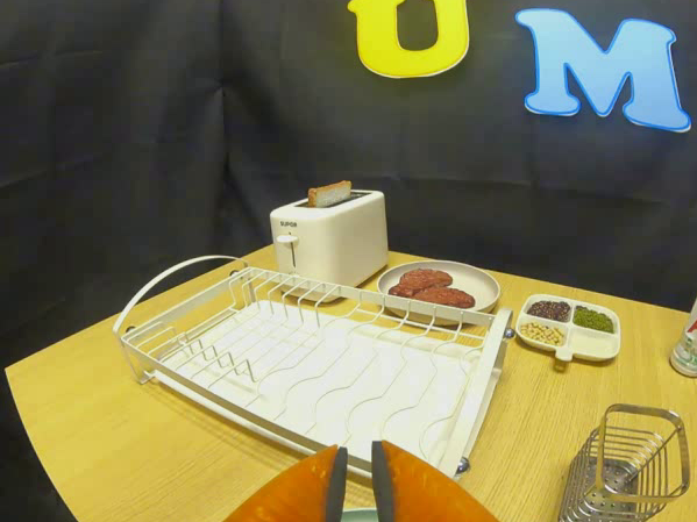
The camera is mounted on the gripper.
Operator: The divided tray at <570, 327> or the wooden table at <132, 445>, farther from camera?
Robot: divided tray
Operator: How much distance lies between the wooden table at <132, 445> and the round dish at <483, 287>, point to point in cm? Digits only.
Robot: 56.9
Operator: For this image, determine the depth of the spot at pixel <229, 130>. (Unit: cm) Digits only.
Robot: 98.2
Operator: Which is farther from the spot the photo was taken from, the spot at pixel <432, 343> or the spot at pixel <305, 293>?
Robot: spot at pixel <305, 293>
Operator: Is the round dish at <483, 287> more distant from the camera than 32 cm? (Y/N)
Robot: Y
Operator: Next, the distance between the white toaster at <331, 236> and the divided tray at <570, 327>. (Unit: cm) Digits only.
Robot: 37.7
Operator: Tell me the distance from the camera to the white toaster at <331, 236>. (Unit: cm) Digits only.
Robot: 55.7
